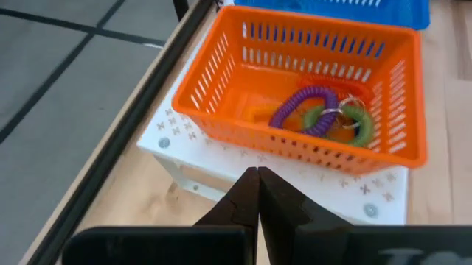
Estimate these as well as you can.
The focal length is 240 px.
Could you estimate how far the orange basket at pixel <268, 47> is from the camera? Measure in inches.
8.7 inches
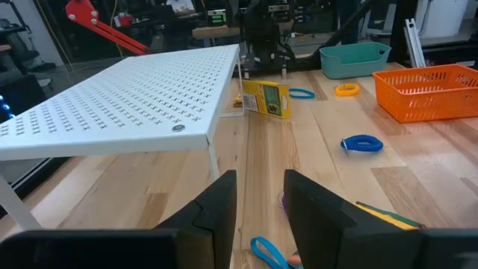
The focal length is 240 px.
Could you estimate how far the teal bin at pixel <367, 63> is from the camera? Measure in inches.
22.4 inches
